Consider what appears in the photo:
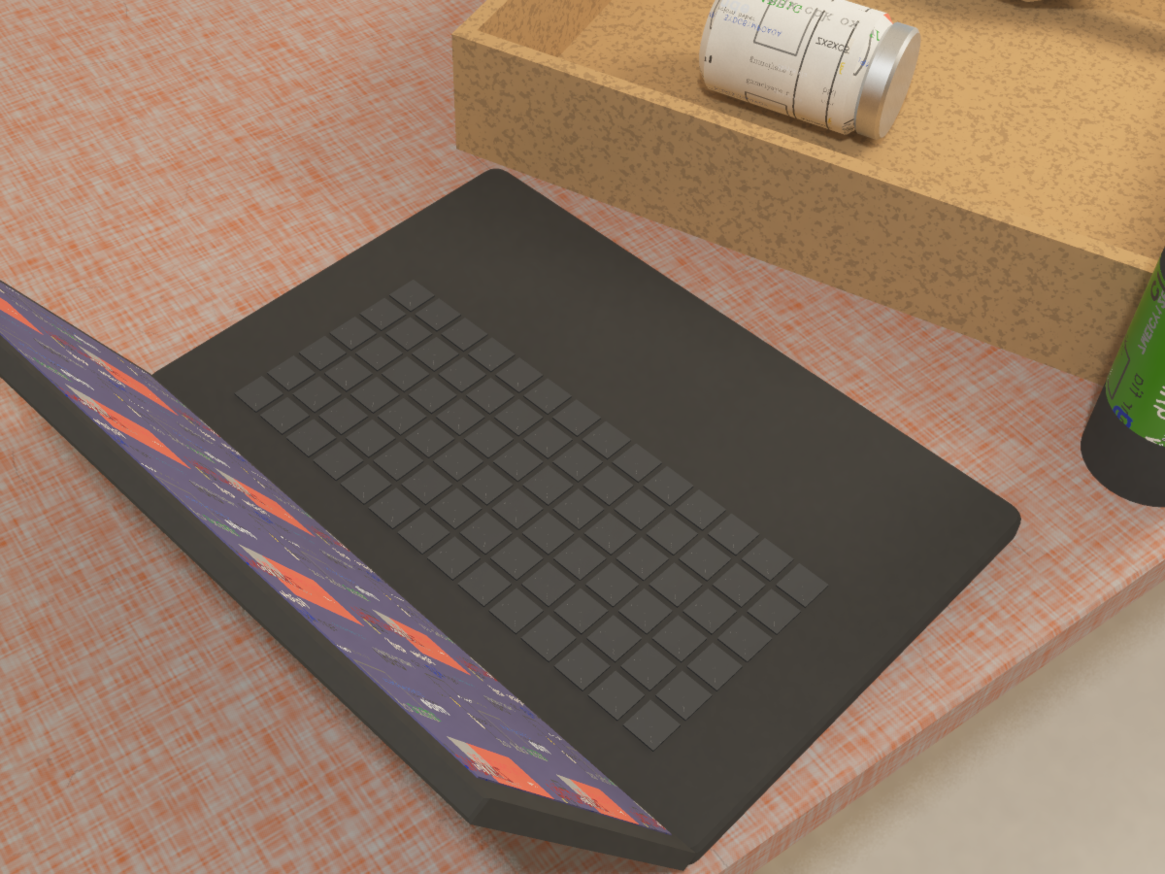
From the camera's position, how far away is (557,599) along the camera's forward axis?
0.618 metres

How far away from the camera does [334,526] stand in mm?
639

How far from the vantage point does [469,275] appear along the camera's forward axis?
0.746 metres

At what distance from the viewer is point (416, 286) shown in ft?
2.420

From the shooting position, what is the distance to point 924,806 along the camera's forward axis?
1.277 metres

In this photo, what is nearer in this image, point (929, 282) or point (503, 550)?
point (503, 550)

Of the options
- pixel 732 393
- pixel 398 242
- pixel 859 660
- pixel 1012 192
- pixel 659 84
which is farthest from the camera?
pixel 659 84

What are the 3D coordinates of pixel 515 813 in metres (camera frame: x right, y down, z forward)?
(-0.017, 0.096, 0.377)

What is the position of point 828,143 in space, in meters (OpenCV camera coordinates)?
(0.140, -0.167, 0.841)

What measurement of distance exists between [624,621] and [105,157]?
41.7cm

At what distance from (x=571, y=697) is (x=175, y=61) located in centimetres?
49.7

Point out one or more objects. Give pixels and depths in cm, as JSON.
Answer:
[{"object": "jar", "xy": [812, 60], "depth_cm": 80.2}]

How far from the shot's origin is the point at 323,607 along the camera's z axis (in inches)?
17.12

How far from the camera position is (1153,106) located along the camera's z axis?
874 mm

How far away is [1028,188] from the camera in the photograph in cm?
82.0

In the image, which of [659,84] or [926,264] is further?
[659,84]

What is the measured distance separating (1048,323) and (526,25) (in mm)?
332

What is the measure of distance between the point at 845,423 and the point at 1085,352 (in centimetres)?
13.0
